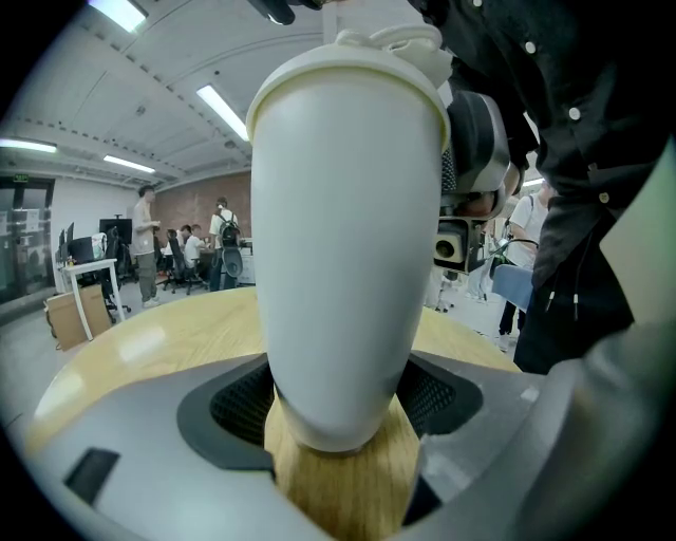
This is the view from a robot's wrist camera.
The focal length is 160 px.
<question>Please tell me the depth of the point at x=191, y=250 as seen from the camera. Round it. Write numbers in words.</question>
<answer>Two hundred thirty-two centimetres</answer>
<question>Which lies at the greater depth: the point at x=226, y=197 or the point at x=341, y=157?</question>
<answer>The point at x=226, y=197</answer>
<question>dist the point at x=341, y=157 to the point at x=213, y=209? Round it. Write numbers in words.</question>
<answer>Four hundred sixty-two centimetres</answer>
